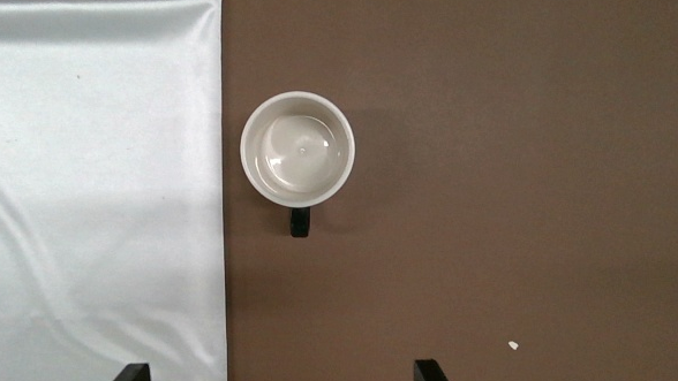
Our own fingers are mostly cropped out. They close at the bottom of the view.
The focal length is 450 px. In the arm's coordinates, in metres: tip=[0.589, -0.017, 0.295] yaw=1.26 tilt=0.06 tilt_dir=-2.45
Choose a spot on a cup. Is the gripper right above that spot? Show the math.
Cup: pixel (299, 149)
Spot straight below the gripper: (313, 238)
Gap right in the picture ≈ -0.014 m
Gap up in the picture ≈ 0.092 m
Picture right, in the arm's axes = (cos(yaw), sin(yaw)) = (cos(1.26), sin(1.26)) = (0.306, 0.952)
Picture up, in the arm's axes = (-sin(yaw), cos(yaw)) = (-0.952, 0.306)
Move = gap right × picture right + gap up × picture up = -0.014 × (0.306, 0.952) + 0.092 × (-0.952, 0.306) = (-0.092, 0.015) m
New position = tip + move = (0.589, -0.017) + (-0.092, 0.015) = (0.497, -0.002) m
Distance to move = √((-0.092)² + 0.015²) = 0.093 m
Lined up (within 0.02 m)? 0.093 ≥ 0.02, so no
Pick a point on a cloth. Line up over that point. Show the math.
Cloth: pixel (83, 187)
Spot straight below the gripper: (313, 238)
Gap right in the picture ≈ -0.239 m
Gap up in the picture ≈ 0.055 m
Picture right, in the arm's axes = (cos(yaw), sin(yaw)) = (cos(1.26), sin(1.26)) = (0.306, 0.952)
Picture up, in the arm's axes = (-sin(yaw), cos(yaw)) = (-0.952, 0.306)
Move = gap right × picture right + gap up × picture up = -0.239 × (0.306, 0.952) + 0.055 × (-0.952, 0.306) = (-0.125, -0.211) m
New position = tip + move = (0.589, -0.017) + (-0.125, -0.211) = (0.464, -0.228) m
Distance to move = √((-0.125)² + (-0.211)²) = 0.245 m
Lined up before moving (within 0.02 m)? 0.245 ≥ 0.02, so no
